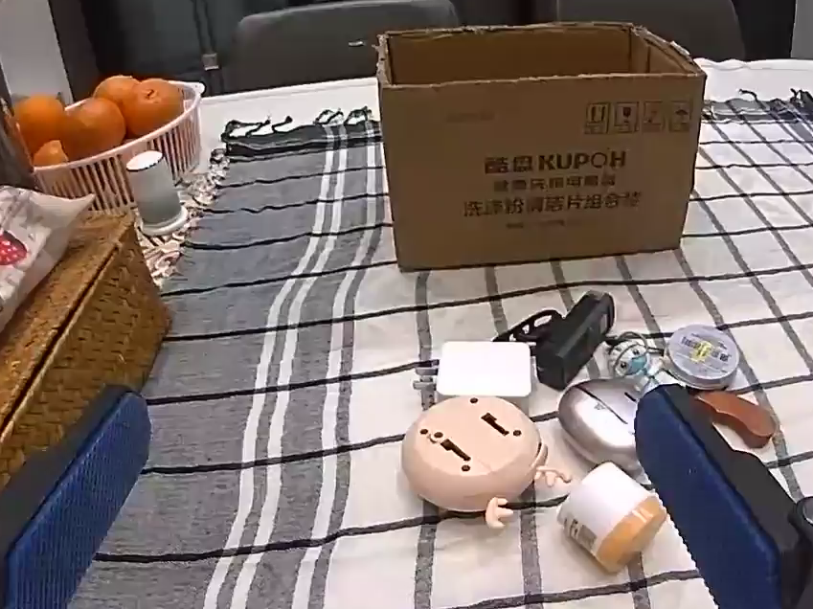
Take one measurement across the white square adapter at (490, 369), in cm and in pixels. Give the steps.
Actual size ≈ 5.7 cm
Edge pixels: (436, 367), (534, 372)
Apparent size = √((534 - 436)² + (372 - 367)²) = 98 px
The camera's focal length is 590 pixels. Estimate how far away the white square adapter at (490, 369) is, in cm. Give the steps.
Depth = focal length · actual size / apparent size = 590 · 5.7 / 98 = 34.3 cm
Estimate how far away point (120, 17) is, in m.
1.70
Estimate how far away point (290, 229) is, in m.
0.52
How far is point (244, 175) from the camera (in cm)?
62.2
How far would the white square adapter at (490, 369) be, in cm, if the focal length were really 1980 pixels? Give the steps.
Depth = focal length · actual size / apparent size = 1980 · 5.7 / 98 = 115.2 cm
